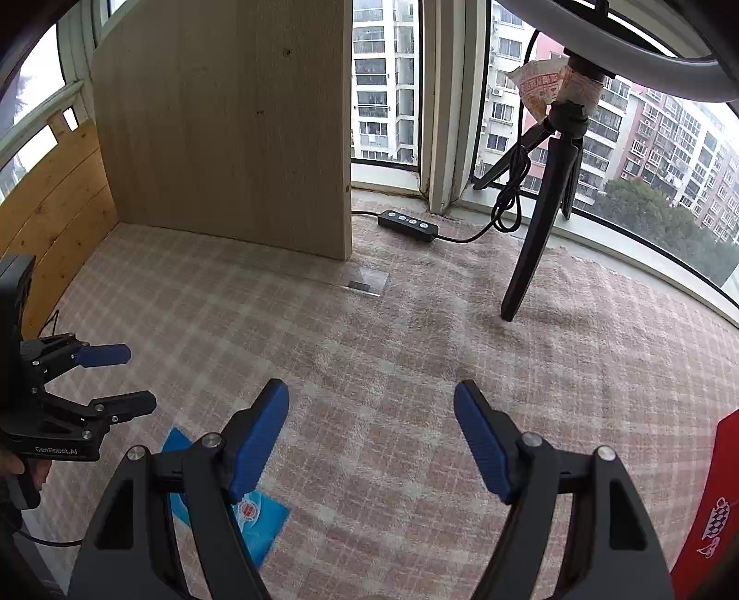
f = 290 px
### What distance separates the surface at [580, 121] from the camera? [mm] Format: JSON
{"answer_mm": 126}

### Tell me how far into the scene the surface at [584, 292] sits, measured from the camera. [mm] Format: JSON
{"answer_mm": 245}

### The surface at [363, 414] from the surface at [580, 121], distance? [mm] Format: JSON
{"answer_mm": 267}

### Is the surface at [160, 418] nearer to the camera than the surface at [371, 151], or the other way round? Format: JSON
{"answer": "surface at [160, 418]"}

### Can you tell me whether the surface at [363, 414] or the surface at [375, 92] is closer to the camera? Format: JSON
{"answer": "surface at [363, 414]"}

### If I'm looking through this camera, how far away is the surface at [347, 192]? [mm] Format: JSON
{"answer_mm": 238}

